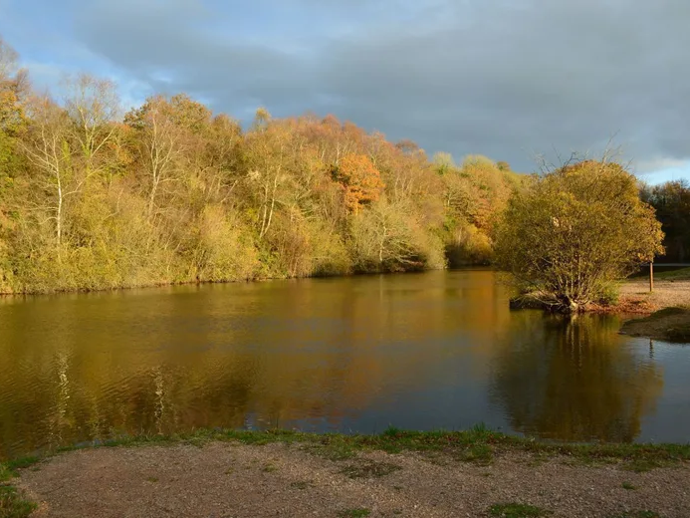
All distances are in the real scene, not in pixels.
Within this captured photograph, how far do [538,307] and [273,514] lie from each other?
84.9 ft

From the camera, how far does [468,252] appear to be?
73.8 m

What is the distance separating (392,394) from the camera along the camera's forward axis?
1344 centimetres

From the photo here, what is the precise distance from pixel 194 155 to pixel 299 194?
37.2 ft

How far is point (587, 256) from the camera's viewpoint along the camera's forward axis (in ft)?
80.2

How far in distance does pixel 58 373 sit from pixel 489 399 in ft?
40.5

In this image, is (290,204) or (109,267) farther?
(290,204)

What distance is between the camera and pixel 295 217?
55.8 m

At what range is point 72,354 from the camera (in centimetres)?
1837

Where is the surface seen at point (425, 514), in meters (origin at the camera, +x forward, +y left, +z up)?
(5.91, -0.89, -2.83)

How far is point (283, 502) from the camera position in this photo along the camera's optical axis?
6.36 metres

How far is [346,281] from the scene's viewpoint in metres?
49.7

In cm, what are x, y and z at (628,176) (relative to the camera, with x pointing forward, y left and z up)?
(2510, -1347, 390)

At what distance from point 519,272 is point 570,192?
4583 mm

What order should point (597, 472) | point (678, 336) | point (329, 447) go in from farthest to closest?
point (678, 336)
point (329, 447)
point (597, 472)

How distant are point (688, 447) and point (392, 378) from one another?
7.90 meters

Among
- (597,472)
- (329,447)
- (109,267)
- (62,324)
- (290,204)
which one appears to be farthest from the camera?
(290,204)

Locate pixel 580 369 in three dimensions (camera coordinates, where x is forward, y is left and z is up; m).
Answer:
(15.75, -7.02, -3.27)

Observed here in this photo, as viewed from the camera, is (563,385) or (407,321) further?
(407,321)

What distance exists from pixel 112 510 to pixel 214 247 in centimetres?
4223

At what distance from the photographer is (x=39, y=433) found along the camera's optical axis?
431 inches

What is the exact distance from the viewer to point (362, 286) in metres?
44.4
